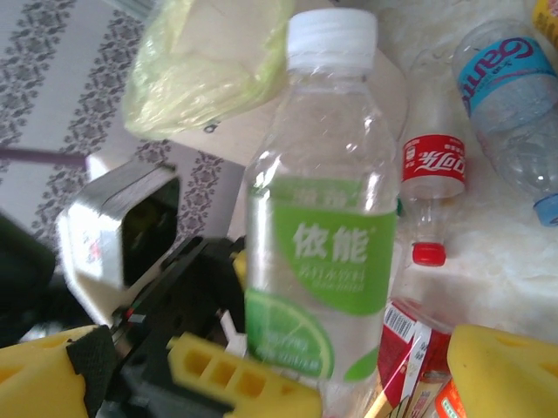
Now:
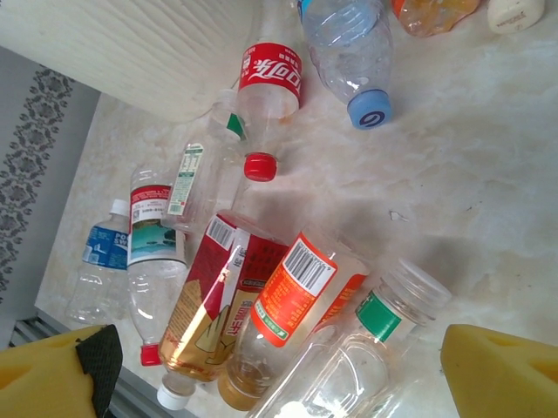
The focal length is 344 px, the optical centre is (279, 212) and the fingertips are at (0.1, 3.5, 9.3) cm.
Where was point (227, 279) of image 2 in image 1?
[408, 371]
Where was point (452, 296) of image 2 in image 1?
out of view
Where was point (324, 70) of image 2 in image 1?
[493, 155]
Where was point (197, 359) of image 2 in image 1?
out of view
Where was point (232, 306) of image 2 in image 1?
[412, 396]
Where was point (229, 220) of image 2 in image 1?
[406, 311]
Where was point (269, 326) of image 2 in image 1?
out of view
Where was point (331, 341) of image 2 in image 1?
out of view
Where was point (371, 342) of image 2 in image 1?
out of view
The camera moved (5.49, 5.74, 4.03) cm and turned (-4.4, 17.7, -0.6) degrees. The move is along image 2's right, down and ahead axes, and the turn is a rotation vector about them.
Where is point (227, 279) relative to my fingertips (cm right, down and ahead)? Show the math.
Match in image 1: (408, 371)
Lens distortion: small
Without the rotation = (408, 371) rotated by (4.4, -17.7, 0.6) degrees = (293, 332)
Disparity in x = 293 − 227 = 66 px
Pixels from centre = 293 − 279 = 14 px
Depth = (focal length × move right − pixels from centre × move ahead) ÷ disparity = (344 × 5.49 − 14 × 4.03) ÷ 66 = (1888.56 − 56.42) ÷ 66 = 1832.14 ÷ 66 = 27.8 cm
Right of the camera = (x − centre x) × depth ÷ focal length = (227 − 279) × 27.8 ÷ 344 = -4.2 cm
Down from the camera = (y − centre y) × depth ÷ focal length = (279 − 212) × 27.8 ÷ 344 = 5.4 cm
From the fingertips = (right, down, depth) − fingertips = (-4.2, 5.4, 27.8) − (0.1, 3.5, 9.3) = (-4.3, 1.9, 18.5) cm
Would the fingertips close on that exact spot? no
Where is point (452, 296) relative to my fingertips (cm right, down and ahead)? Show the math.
Match in image 1: out of view, so can't triangulate
Estimated depth ≈ 22.9 cm
Right of the camera ≈ 11.7 cm
Down from the camera ≈ 5.6 cm
From the fingertips = (right, down, depth) − fingertips = (11.7, 5.6, 22.9) − (0.1, 3.5, 9.3) = (11.6, 2.1, 13.6) cm
Would the fingertips close on that exact spot? no
